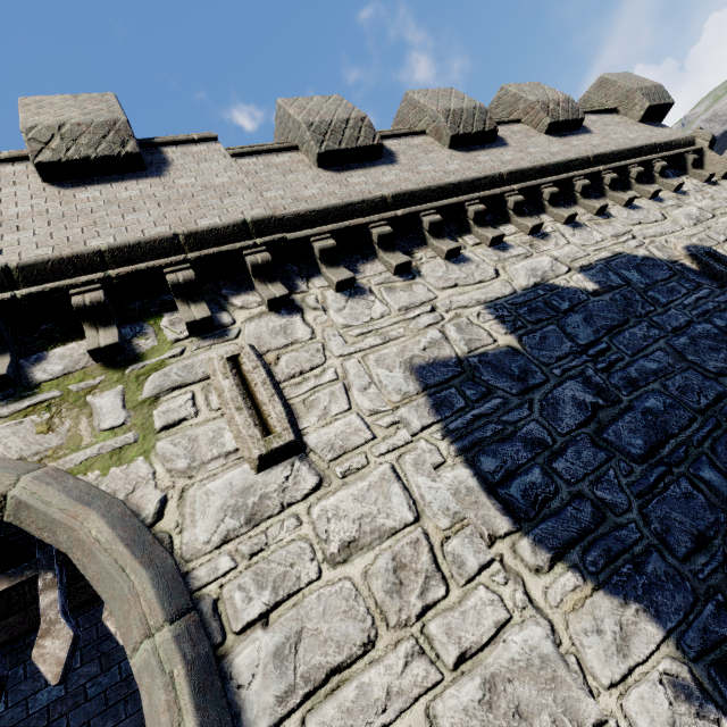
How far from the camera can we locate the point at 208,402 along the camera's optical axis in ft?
12.7

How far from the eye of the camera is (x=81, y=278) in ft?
13.8

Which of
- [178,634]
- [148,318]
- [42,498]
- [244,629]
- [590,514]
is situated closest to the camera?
[178,634]

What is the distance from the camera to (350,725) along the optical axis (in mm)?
2473

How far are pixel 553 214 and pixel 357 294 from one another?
4.75 metres

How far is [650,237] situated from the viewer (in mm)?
7172

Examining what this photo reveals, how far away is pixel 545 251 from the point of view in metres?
6.46

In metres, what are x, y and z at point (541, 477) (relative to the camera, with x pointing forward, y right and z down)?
(3.78, 1.85, 1.19)

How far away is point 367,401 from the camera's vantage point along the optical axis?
161 inches

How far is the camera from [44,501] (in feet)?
9.55

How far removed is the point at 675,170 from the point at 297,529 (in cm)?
1262

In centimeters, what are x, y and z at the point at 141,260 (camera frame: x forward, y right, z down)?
(455, -278, -129)

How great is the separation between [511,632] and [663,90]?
14.7m

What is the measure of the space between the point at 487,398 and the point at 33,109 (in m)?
7.76

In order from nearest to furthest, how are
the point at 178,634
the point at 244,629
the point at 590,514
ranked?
the point at 178,634
the point at 244,629
the point at 590,514

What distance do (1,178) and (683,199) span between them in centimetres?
1306

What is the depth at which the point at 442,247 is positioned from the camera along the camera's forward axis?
5891 mm

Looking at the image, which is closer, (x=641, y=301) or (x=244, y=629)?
(x=244, y=629)

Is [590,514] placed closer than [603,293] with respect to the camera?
Yes

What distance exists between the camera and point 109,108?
575 cm

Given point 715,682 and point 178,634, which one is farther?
point 715,682

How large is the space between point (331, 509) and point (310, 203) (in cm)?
452

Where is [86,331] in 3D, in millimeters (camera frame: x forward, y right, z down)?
(4121, -3136, -367)
